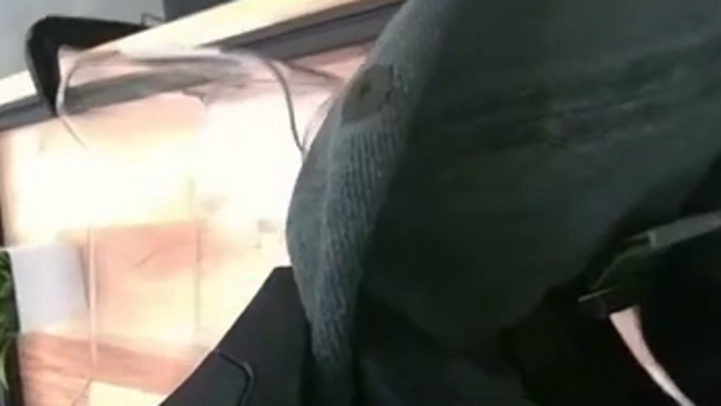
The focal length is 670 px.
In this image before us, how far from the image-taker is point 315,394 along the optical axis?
0.268 feet

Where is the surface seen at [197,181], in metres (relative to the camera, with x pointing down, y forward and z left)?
(-0.015, 0.456, 0.113)

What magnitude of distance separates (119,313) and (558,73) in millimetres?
473

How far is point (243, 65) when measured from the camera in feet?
1.37

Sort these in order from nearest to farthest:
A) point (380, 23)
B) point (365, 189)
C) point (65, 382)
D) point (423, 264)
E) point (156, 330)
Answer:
point (365, 189) → point (423, 264) → point (380, 23) → point (156, 330) → point (65, 382)

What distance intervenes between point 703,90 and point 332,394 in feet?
0.30

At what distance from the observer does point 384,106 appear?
9.0cm

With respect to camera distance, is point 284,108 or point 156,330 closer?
point 284,108

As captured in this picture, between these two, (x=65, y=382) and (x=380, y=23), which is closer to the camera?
(x=380, y=23)

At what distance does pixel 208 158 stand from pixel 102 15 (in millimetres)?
1467

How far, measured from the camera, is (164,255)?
482 millimetres

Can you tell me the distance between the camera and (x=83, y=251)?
1.745 feet

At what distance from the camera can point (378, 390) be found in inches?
2.80

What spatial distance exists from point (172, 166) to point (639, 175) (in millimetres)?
383

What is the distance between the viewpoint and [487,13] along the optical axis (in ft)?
0.34

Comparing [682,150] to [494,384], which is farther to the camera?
[682,150]

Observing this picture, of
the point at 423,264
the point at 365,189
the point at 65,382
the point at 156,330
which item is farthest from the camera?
the point at 65,382

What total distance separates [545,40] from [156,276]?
42.6 cm

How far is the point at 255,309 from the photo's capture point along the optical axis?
0.288 ft

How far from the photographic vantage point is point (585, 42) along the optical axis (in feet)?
0.38

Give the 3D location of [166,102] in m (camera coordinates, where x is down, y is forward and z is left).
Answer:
(-0.072, 0.464, 0.138)

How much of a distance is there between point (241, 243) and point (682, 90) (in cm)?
34.5

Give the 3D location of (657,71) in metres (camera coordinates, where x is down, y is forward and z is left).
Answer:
(-0.023, 0.124, -0.050)
